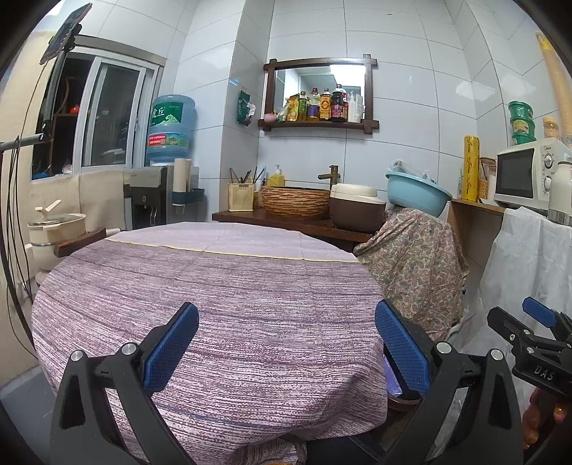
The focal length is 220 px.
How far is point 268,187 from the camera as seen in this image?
1025 mm

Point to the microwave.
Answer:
[529, 175]

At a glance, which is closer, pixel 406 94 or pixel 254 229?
pixel 254 229

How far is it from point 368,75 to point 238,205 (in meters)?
1.156

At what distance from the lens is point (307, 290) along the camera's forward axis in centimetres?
38.6

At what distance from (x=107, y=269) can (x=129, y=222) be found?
0.908 meters

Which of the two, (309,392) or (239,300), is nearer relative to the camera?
(309,392)

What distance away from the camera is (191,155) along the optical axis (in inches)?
45.18

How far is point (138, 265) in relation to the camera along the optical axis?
39.8 cm

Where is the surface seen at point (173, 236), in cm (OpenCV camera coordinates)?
(-34.5, -0.9, 60.9)

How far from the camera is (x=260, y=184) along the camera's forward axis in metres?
1.438

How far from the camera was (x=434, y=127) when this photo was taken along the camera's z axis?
98.0cm

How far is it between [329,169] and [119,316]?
1.290 m

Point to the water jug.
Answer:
(171,127)

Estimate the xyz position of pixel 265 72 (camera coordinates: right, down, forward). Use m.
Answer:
(-0.157, -1.213, 1.255)

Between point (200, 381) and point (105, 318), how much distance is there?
0.597 feet

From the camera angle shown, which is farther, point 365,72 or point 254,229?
point 365,72

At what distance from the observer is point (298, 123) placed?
3.949ft

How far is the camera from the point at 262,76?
1.241 m
